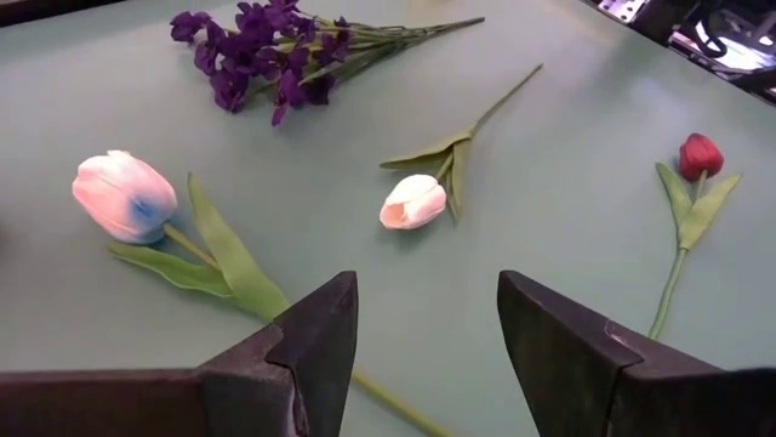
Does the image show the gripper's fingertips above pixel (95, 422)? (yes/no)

yes

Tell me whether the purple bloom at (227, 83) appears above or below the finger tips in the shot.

above

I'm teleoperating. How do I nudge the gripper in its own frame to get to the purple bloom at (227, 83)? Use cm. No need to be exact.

left by 12 cm / up by 5 cm / forward by 19 cm

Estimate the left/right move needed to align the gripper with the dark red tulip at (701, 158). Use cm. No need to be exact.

right by 28 cm

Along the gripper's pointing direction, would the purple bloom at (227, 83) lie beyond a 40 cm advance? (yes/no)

no

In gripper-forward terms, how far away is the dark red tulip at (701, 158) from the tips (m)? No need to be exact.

0.27 m

